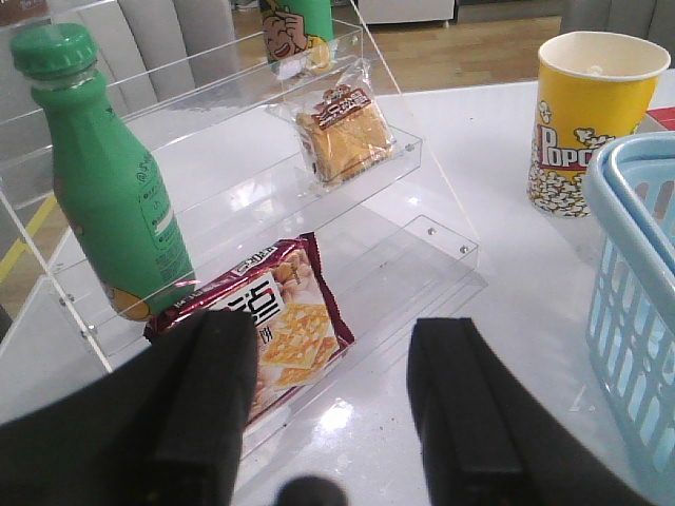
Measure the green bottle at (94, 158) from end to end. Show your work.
Actual span: about 19.6 cm
Opposite edges: (30, 29), (168, 305)
Span in the image = sqrt((168 - 30)^2 + (305 - 29)^2) = 309 px
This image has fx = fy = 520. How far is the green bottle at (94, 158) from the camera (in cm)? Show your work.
Distance from the camera = focal length * actual span / span in the image = 520 * 19.6 / 309 = 33.0 cm
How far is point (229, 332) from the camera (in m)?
0.107
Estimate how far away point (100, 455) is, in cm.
6.5
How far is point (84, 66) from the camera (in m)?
0.287
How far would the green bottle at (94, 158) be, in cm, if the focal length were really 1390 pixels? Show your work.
Distance from the camera = focal length * actual span / span in the image = 1390 * 19.6 / 309 = 88.2 cm
